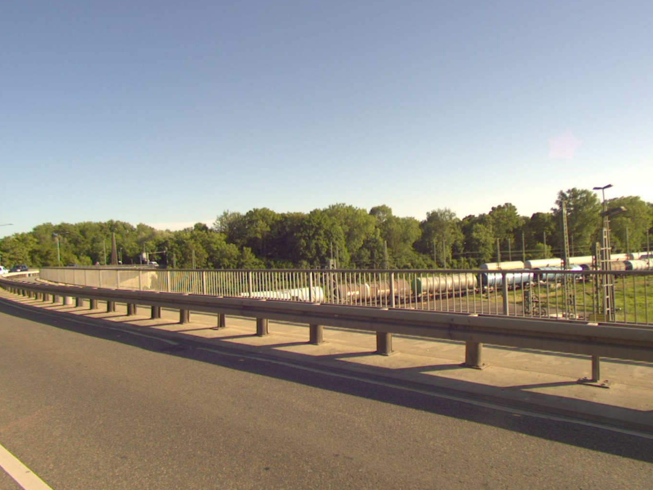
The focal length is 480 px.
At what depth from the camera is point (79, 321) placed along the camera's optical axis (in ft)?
40.0

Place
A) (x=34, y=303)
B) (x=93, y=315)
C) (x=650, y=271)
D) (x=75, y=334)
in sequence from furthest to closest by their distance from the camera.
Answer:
(x=34, y=303) → (x=93, y=315) → (x=75, y=334) → (x=650, y=271)

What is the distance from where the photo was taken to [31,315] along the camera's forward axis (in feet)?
47.4

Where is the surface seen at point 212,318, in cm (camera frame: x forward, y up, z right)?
(1082, -162, -259)

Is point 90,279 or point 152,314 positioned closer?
point 152,314

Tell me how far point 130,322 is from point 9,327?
3.05 m

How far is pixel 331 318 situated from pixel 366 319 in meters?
0.58

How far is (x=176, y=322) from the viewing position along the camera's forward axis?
1027 centimetres

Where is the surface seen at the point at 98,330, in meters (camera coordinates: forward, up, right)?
(10.48, -1.82, -5.01)

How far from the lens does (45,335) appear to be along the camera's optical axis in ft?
32.4

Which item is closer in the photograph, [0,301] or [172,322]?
[172,322]

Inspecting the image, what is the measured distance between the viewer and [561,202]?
190 ft

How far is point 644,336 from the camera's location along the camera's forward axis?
4563 mm

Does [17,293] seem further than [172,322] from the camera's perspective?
Yes

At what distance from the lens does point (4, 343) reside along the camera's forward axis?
29.6ft

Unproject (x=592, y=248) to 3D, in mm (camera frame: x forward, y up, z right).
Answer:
(37518, -259, 20570)

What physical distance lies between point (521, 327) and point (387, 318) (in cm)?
179

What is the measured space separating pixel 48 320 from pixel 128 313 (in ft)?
8.75

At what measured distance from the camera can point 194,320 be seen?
35.0ft

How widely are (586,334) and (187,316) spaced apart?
7.82m

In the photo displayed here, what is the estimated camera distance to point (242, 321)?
10.2 m

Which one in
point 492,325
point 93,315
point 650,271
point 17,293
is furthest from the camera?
point 17,293

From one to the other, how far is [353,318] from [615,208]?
13211 mm
